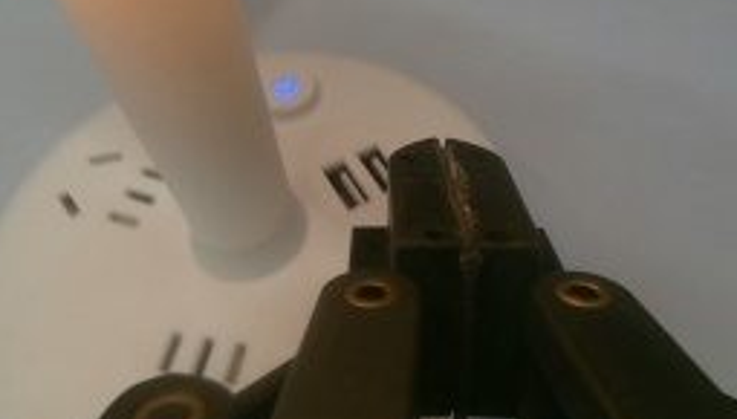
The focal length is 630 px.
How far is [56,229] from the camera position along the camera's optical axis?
135 mm

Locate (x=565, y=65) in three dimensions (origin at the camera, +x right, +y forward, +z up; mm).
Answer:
(63, 197, 46)

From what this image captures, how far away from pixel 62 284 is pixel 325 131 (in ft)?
0.210

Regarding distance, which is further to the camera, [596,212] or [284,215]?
[596,212]

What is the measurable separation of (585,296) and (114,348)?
0.087m

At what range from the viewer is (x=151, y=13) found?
2.94 inches

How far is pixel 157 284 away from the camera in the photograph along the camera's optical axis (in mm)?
126

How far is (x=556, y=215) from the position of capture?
165 mm

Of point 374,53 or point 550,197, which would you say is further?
point 374,53

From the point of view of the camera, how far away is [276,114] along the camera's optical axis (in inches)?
5.88

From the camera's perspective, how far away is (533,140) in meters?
0.181

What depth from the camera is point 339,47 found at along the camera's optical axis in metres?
0.208

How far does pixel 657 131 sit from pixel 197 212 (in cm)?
13.5

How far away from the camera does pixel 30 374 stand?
117 millimetres

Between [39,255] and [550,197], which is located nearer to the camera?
[39,255]

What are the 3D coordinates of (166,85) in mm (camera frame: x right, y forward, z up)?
(-27, 85, 17)

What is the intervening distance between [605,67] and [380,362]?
163 mm

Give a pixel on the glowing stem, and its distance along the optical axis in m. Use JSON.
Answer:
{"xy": [143, 18], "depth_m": 0.075}
